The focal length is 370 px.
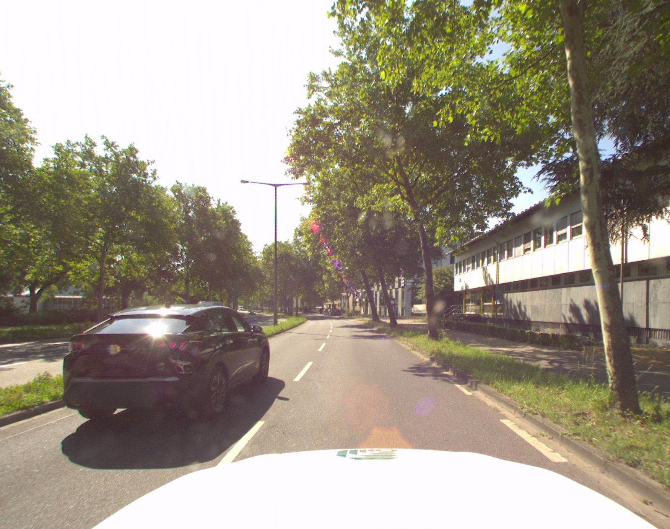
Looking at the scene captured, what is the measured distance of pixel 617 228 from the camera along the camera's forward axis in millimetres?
13928

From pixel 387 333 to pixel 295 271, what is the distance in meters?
48.3

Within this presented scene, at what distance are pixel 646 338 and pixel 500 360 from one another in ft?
38.3

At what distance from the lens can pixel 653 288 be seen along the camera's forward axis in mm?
15617

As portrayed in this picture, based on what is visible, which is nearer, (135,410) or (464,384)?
(135,410)

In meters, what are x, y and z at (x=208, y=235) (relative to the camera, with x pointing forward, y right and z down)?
(49.68, -16.01, -3.45)

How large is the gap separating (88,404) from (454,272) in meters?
51.4

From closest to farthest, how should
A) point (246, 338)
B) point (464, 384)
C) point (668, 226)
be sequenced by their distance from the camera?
point (246, 338) < point (464, 384) < point (668, 226)

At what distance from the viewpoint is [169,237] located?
29652 mm

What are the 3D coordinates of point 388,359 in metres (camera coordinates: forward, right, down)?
(11.40, 1.73, 2.98)

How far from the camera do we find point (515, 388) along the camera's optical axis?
5913 millimetres

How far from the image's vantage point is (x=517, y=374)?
7.30 m

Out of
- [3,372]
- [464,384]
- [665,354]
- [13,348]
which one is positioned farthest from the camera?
[13,348]

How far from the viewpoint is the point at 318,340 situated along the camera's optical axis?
18734mm

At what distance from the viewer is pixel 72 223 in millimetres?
20665

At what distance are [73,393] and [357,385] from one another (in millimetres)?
4899

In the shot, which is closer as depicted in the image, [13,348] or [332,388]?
[332,388]

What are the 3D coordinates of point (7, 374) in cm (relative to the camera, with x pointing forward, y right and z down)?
(956, -805, 272)

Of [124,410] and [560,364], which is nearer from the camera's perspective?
[124,410]

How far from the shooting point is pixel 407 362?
1059 centimetres

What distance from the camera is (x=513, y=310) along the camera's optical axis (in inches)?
1168

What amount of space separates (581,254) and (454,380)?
1707 cm

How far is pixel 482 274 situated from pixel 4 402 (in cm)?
3609
